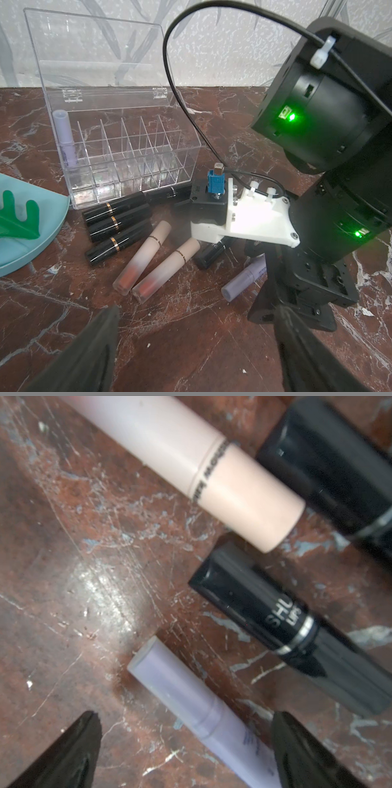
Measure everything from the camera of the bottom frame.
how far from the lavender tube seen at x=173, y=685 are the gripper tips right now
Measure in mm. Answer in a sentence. The Euclidean distance from the gripper fingertips to the lavender tube seen at x=173, y=685 is 17 mm.
